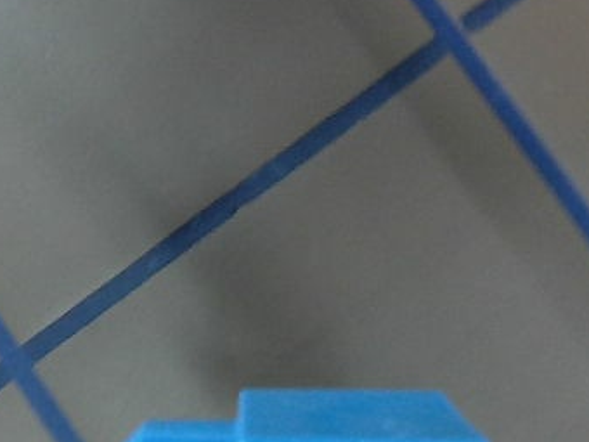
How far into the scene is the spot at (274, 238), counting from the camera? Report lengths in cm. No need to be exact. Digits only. 36
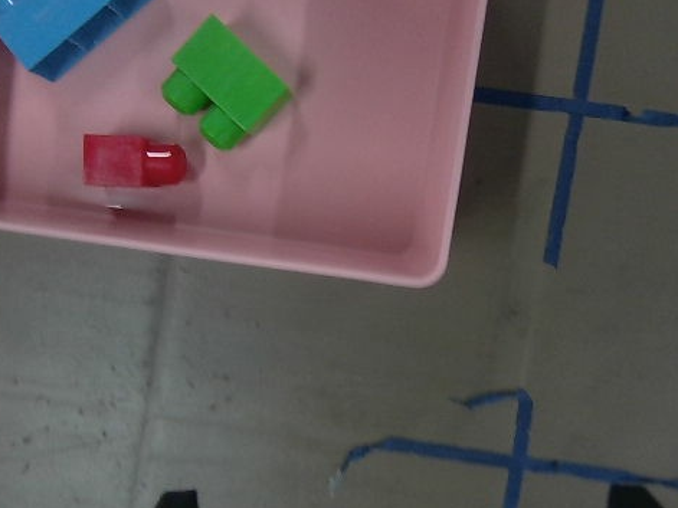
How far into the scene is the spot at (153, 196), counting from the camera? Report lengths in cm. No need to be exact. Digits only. 44
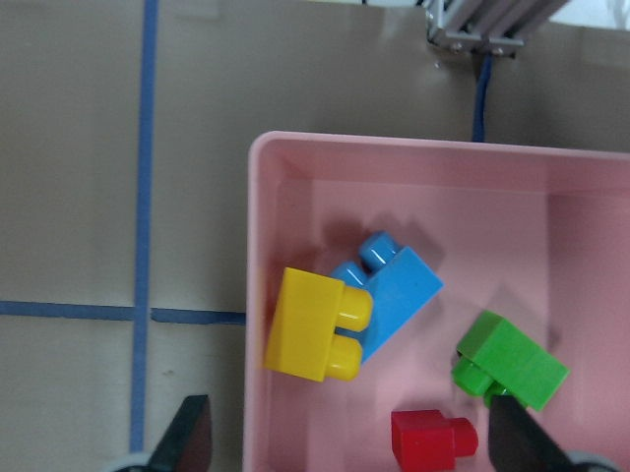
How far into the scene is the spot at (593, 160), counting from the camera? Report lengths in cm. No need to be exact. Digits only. 25
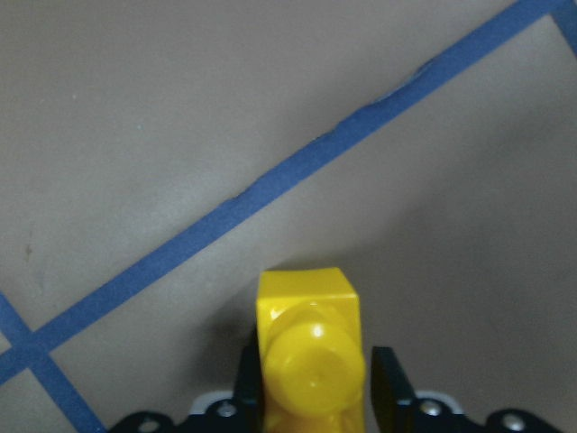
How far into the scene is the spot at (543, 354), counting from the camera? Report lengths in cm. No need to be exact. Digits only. 17
